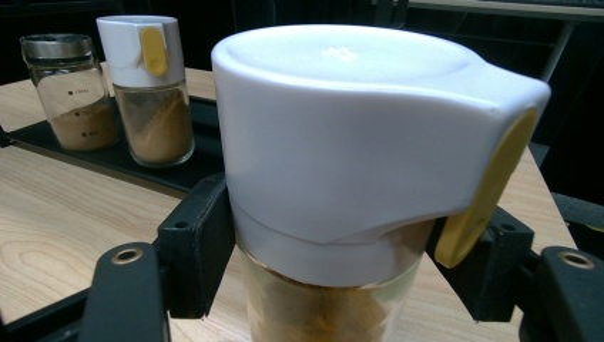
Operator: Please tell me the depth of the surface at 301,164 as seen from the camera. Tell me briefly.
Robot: Around 5.3 cm.
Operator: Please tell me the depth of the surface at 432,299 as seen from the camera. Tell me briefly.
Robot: Around 16.4 cm.
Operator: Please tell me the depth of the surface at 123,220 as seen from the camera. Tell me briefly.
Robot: Around 22.6 cm.
